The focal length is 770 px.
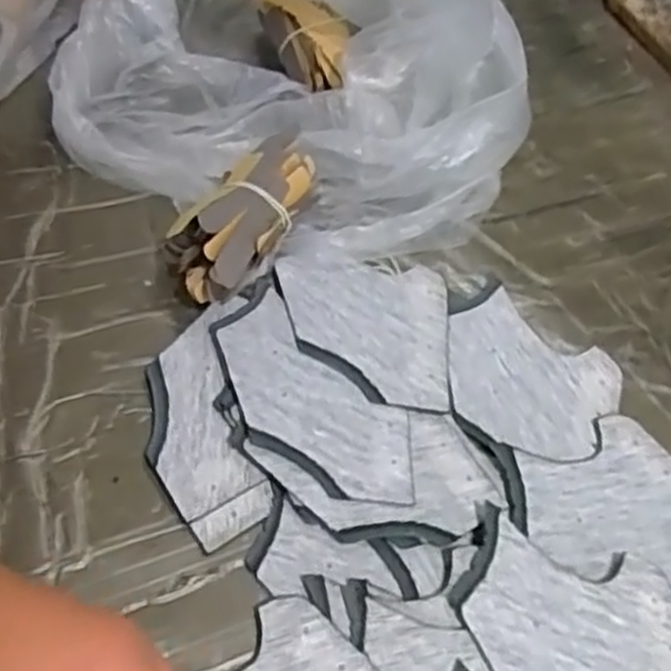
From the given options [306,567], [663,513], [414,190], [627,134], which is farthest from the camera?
[627,134]

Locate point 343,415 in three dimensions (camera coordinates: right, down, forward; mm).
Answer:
(2, 41, 437)

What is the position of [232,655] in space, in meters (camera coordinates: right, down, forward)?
(-0.051, 0.145, 0.379)

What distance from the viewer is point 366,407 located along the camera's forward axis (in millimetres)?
442

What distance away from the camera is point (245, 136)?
0.516m

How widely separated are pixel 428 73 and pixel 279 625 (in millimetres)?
345

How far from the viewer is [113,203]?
0.489 metres

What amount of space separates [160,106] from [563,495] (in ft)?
1.120

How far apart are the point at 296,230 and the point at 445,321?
0.110 metres

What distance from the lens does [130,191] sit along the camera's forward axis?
493mm

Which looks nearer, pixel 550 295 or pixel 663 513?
pixel 663 513

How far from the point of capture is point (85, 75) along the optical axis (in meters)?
0.477

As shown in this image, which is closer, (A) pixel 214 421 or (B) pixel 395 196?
(A) pixel 214 421

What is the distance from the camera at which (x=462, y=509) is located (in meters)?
0.425

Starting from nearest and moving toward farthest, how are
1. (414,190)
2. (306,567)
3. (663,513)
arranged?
(306,567) → (663,513) → (414,190)

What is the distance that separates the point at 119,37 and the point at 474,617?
386mm

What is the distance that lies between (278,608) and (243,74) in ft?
1.074

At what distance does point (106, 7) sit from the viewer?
464 millimetres

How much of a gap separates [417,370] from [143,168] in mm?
222

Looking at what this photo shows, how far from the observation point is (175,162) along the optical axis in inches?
19.92

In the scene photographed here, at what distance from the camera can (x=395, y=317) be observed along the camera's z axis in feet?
1.582

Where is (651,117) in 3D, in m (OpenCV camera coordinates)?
(0.251, -0.180, 0.632)

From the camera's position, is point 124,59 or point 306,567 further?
point 124,59
